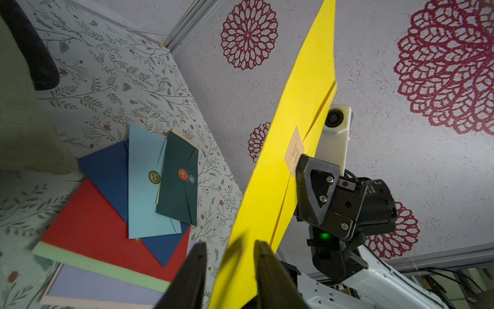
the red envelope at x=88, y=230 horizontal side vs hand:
Left.
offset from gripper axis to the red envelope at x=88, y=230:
Left by 8.1 inches, down by 4.4 inches.
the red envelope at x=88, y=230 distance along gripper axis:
4.2 inches.
